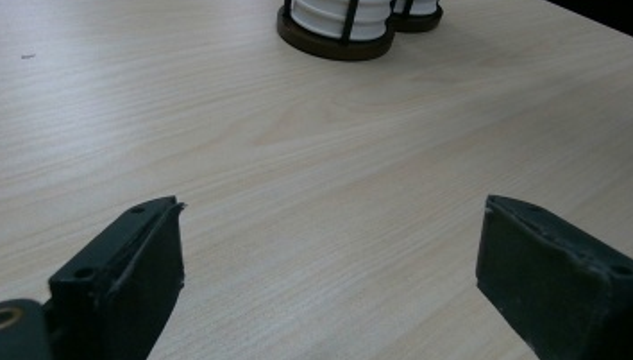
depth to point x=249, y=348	14.4 centimeters
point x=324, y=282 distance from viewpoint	17.0 centimeters
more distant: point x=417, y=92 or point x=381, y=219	point x=417, y=92
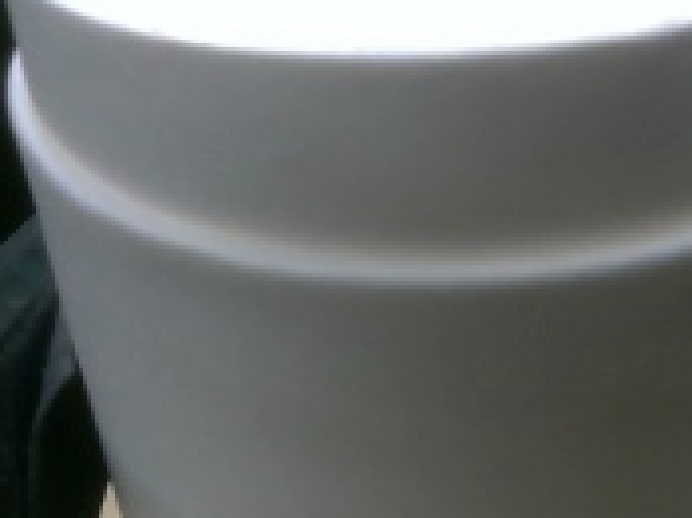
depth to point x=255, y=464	5.6 centimeters
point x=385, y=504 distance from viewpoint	5.4 centimeters
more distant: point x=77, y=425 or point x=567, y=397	point x=77, y=425
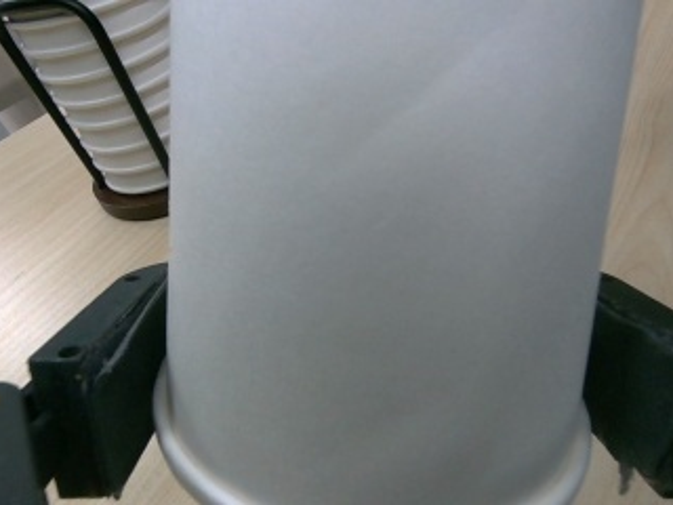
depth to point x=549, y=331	6.2 centimeters
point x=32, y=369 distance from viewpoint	6.2 centimeters
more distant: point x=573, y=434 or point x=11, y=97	point x=11, y=97
